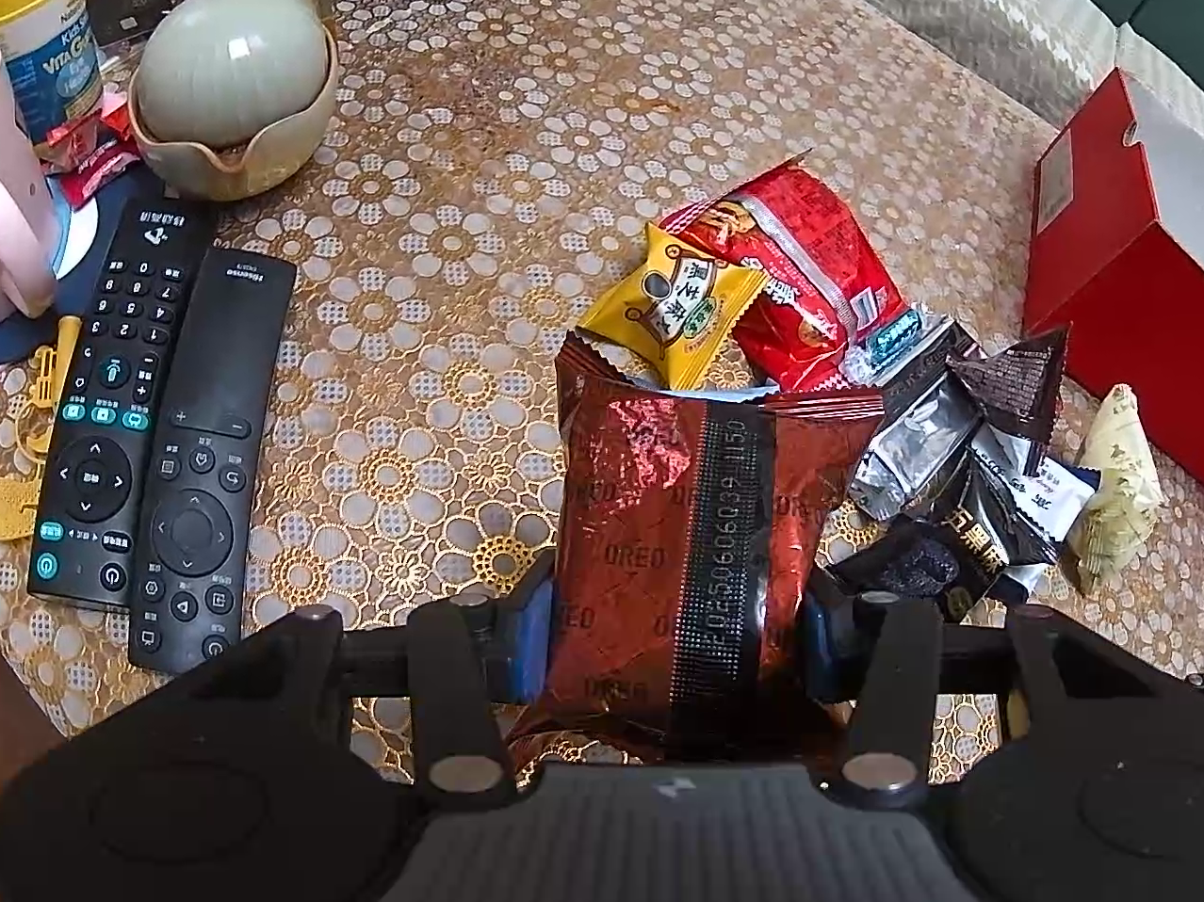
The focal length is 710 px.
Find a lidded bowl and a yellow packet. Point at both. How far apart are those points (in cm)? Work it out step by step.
Lidded bowl: pixel (239, 89), depth ≈ 20.0 cm
Yellow packet: pixel (675, 301), depth ≈ 25.4 cm
Offset across the image ≈ 17.4 cm
Depth offset = 25.4 − 20.0 = 5.4 cm
Distance = √(offset across the image² + depth offset²) = √(17.4² + 5.4²) = 18.2 cm
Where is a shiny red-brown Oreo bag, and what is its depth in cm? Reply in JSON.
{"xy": [681, 485], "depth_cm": 12.8}
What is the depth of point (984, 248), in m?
0.383
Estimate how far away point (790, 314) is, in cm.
27.1
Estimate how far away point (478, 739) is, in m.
0.066
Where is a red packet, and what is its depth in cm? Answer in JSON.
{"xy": [803, 268], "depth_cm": 27.8}
